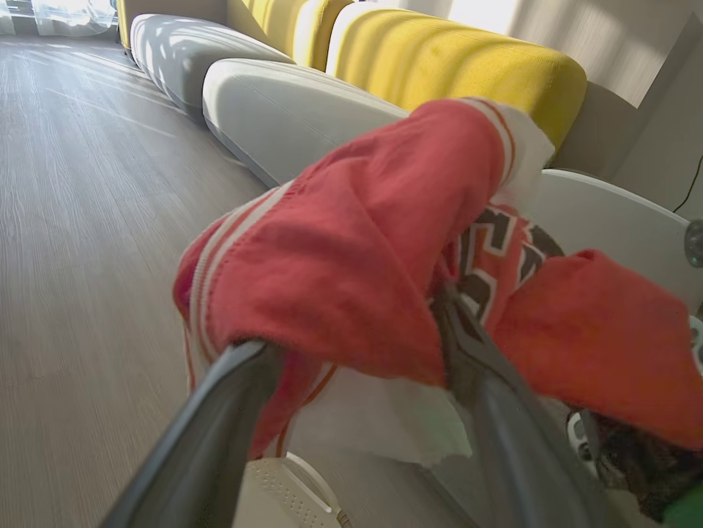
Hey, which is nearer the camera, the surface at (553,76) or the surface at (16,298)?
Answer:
The surface at (16,298).
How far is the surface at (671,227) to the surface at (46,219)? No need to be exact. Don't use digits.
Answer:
One hundred sixty-six centimetres.
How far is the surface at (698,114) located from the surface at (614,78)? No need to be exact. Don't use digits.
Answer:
Thirty centimetres.
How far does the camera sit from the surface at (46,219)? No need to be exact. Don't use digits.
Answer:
One hundred centimetres.
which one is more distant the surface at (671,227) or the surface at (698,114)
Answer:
The surface at (698,114).
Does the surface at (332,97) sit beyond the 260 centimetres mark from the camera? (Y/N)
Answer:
N.
